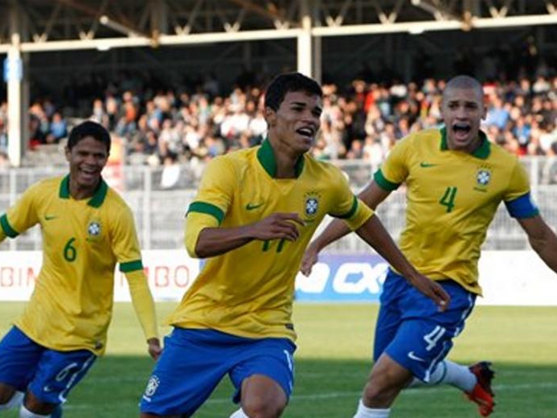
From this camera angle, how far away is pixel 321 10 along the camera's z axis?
44.1 meters

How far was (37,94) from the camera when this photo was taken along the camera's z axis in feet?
177

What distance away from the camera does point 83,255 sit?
11.2m

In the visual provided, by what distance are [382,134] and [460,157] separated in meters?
26.9

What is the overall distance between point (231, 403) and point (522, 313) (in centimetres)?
1423

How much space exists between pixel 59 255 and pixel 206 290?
2.47m

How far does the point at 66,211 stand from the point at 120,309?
19530 mm

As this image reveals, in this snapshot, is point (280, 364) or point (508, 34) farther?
point (508, 34)

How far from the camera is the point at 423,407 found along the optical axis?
1389 centimetres

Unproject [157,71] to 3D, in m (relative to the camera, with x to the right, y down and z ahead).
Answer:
(-3.56, -4.05, 54.15)

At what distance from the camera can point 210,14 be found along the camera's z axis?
149 feet

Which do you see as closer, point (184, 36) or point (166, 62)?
point (184, 36)

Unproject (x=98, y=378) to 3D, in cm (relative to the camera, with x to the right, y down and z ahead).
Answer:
(-164, 154, 1678)

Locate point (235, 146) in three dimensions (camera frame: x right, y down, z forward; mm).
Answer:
(-949, -1388, 41069)

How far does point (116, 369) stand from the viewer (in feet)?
58.4

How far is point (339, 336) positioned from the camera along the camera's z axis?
2250cm

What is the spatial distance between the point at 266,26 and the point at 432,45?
447 cm

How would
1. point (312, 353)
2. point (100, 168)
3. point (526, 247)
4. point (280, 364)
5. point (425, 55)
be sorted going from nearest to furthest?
1. point (280, 364)
2. point (100, 168)
3. point (312, 353)
4. point (526, 247)
5. point (425, 55)

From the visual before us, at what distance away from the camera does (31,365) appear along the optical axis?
1126cm

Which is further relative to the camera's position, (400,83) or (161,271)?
(400,83)

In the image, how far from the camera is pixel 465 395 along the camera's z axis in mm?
13031

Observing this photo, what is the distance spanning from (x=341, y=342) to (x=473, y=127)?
399 inches

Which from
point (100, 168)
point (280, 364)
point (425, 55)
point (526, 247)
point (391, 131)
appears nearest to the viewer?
point (280, 364)
